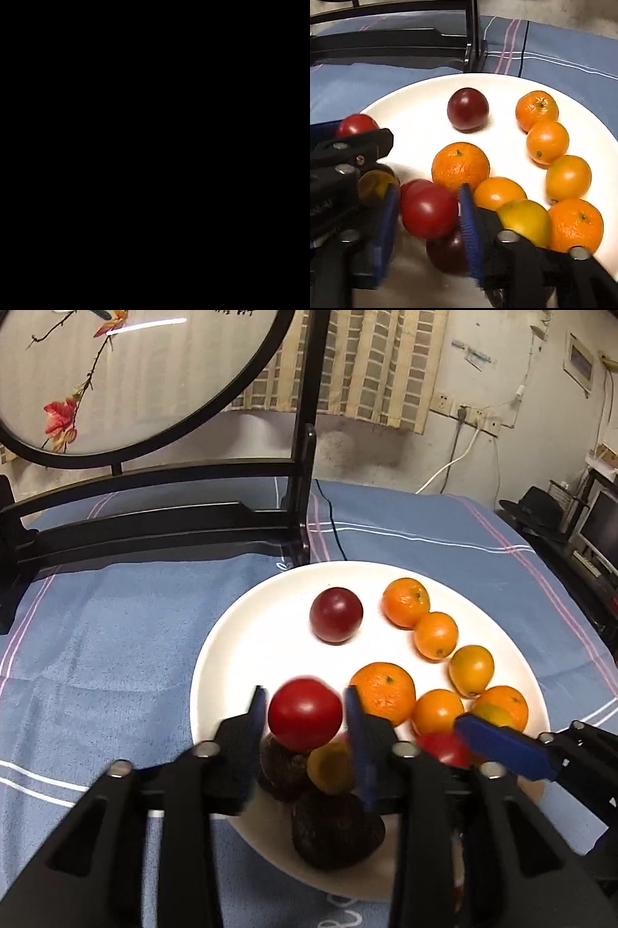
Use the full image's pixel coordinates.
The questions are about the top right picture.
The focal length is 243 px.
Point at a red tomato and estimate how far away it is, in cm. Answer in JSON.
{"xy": [357, 125], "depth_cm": 14.5}
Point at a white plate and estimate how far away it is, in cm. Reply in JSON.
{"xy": [506, 105], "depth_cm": 24.7}
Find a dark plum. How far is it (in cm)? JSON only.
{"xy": [467, 109], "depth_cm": 21.9}
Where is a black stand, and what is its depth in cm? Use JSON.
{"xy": [369, 45], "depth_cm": 35.3}
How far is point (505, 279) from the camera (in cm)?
6.4
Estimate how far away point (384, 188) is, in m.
0.149
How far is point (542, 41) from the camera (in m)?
0.377
